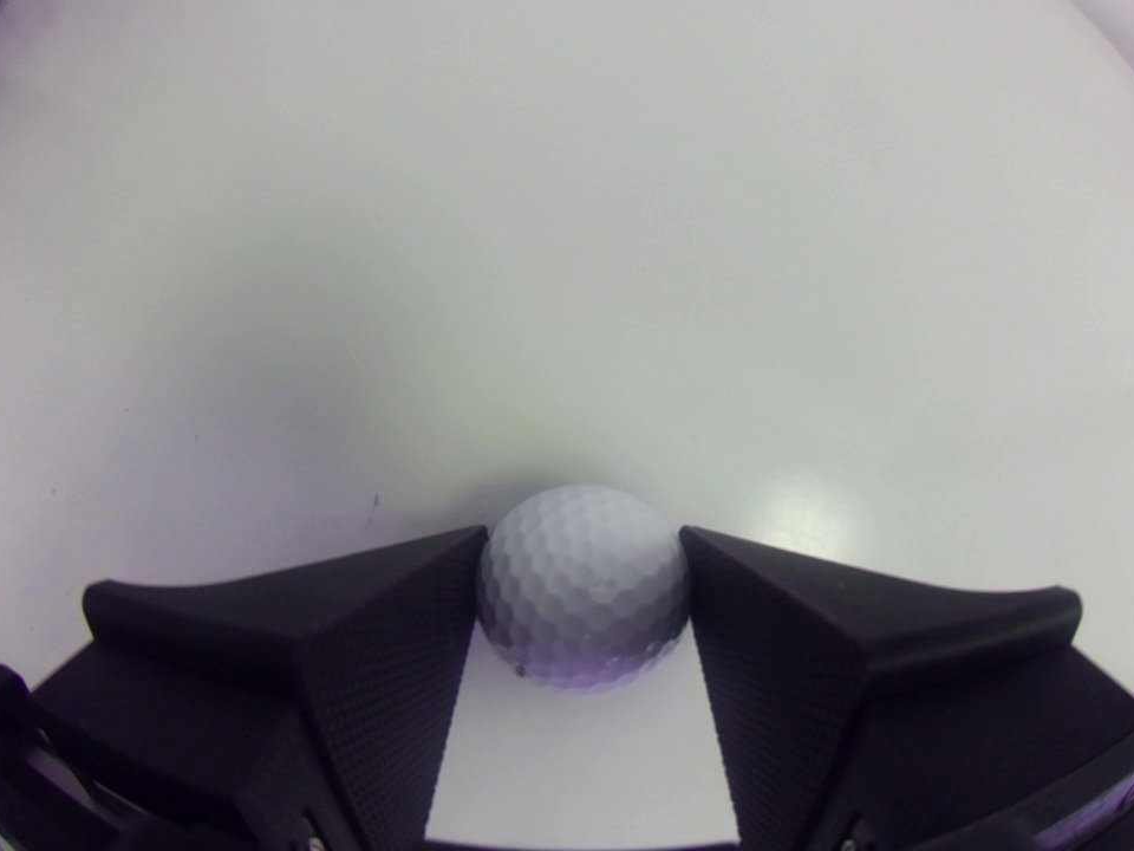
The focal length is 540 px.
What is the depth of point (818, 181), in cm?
15.3
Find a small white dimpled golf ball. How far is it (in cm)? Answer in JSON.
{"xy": [581, 563], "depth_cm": 10.7}
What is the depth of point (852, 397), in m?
0.140
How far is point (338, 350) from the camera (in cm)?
13.6
